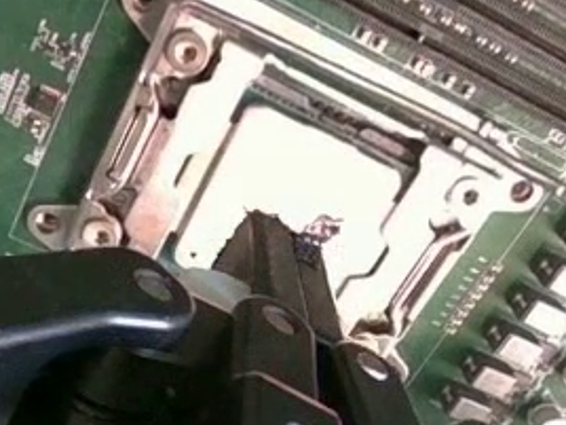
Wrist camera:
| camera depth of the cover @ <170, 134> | 180 millimetres. |
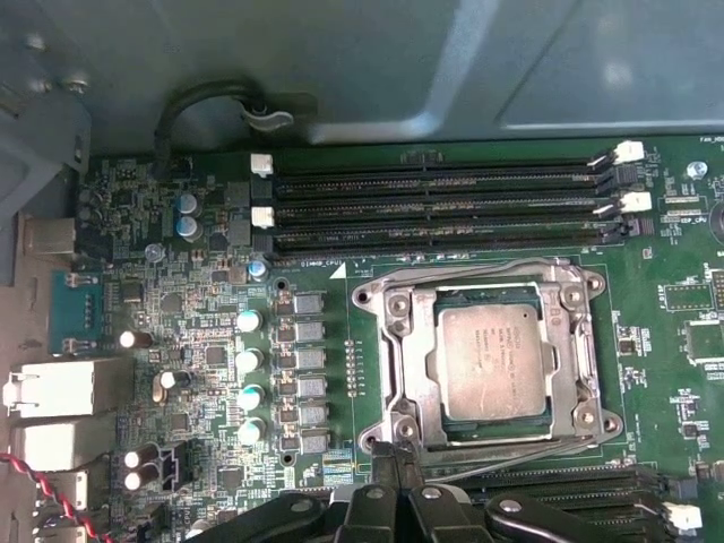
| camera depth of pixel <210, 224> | 179 millimetres. |
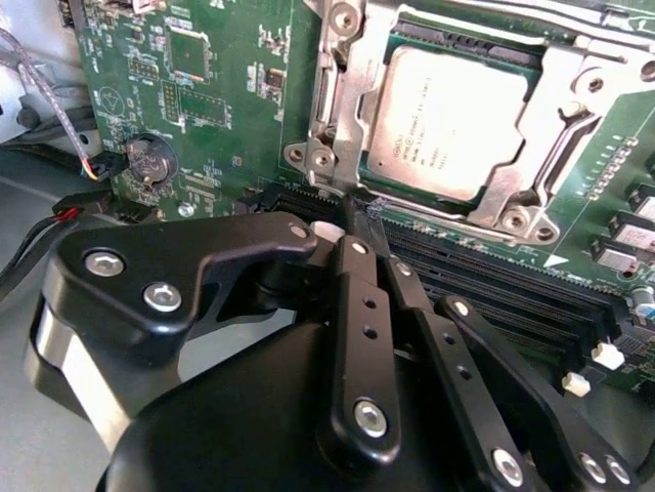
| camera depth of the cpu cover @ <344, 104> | 130 millimetres. |
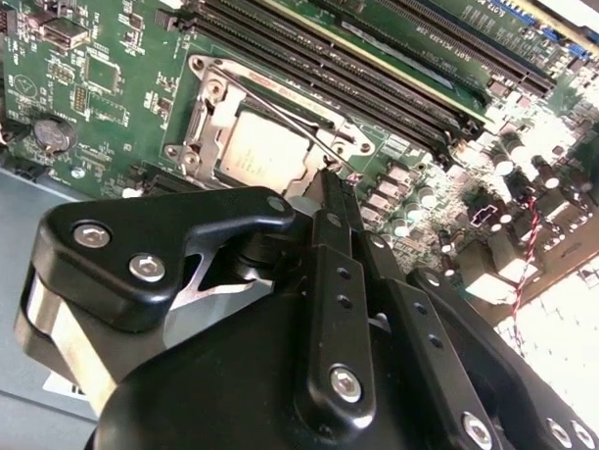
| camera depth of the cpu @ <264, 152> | 206 millimetres. |
